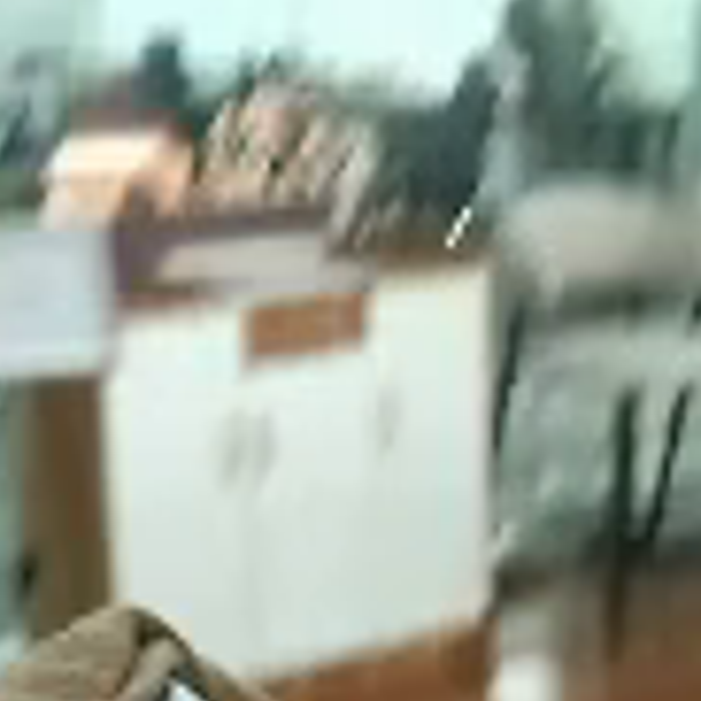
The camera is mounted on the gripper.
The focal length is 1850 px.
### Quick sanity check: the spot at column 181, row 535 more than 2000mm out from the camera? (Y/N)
Y

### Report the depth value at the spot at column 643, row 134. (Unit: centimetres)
about 423.0cm

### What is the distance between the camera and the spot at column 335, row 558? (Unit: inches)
about 139.1in

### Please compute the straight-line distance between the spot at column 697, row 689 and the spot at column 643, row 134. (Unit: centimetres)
about 124.8cm

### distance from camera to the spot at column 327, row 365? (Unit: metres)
about 3.447m

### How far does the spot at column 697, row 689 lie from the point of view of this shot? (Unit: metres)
about 3.756m

